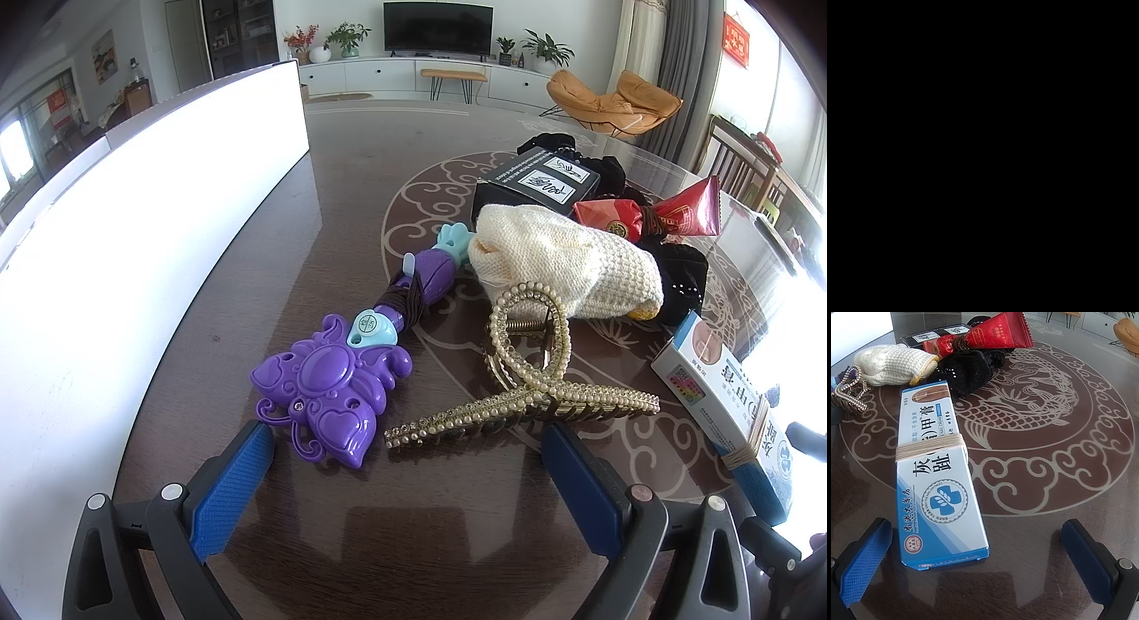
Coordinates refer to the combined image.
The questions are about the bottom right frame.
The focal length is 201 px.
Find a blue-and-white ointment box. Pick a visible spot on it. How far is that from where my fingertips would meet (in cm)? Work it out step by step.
Where the fingertips would meet: at (977, 518), depth ~ 12.9 cm
Blue-and-white ointment box: at (936, 473), depth ~ 10.7 cm
Forward = object depth - fingertip depth = 10.7 - 12.9 = -2.2 cm
Right of the fingertips ~ -2.2 cm
Down from the fingertips ~ -3.1 cm
Distance = sqrt(forward**2 + right**2 + down**2) = sqrt((-2.2)**2 + (-2.2)**2 + (-3.1)**2) = 4.4 cm
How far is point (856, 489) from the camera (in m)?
0.13
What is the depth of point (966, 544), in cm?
8.4
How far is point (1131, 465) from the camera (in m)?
0.14
